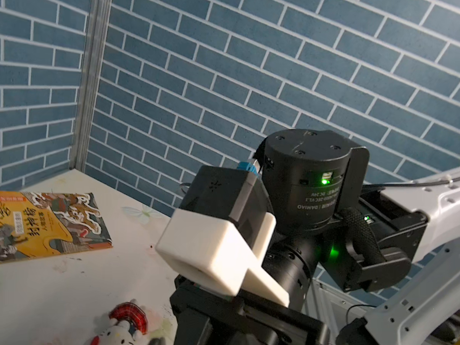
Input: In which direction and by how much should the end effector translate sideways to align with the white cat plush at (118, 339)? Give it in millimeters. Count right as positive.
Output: -120
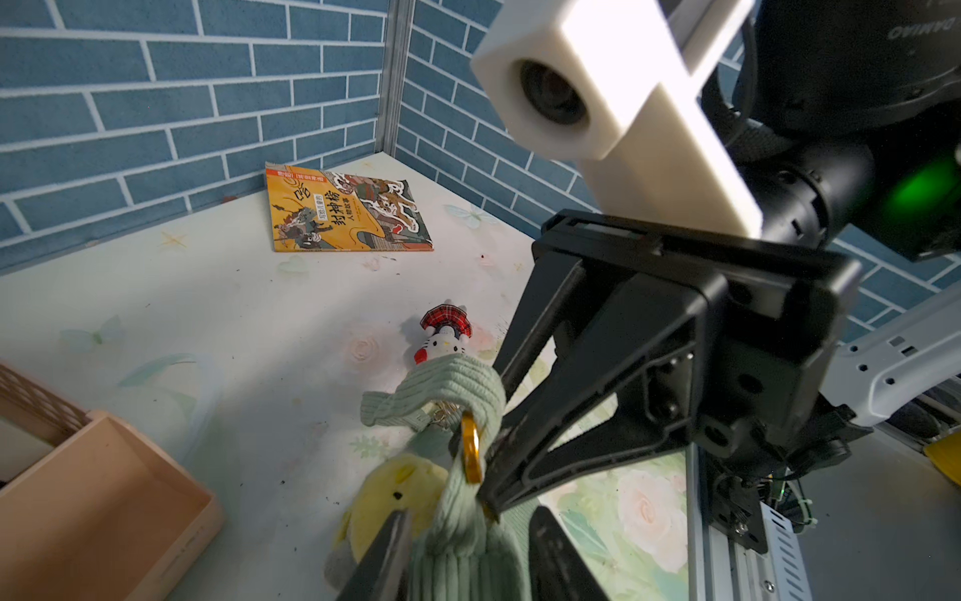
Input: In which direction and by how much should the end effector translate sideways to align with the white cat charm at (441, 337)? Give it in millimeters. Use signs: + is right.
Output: -33
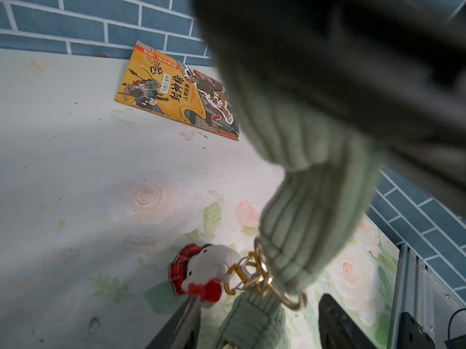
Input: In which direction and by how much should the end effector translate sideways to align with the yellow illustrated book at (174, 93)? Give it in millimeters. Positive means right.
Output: -169
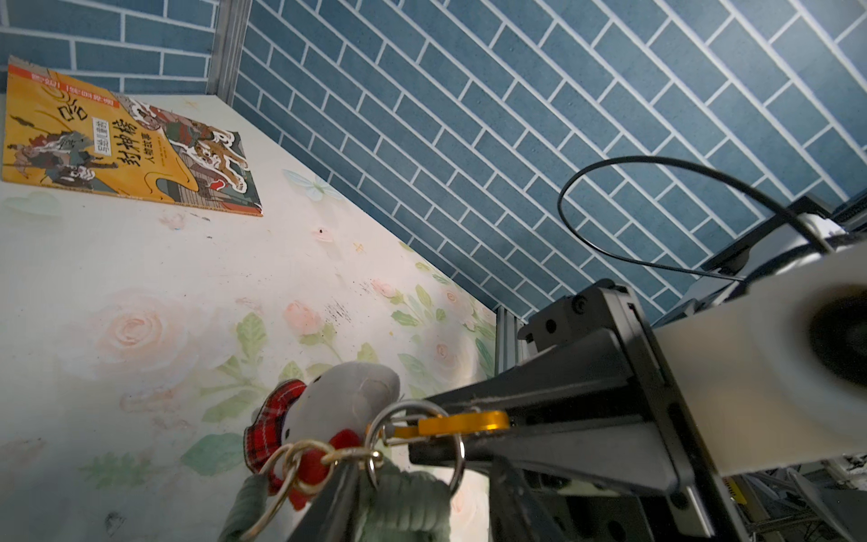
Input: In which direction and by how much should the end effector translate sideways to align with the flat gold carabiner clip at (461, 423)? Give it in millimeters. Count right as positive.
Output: 12
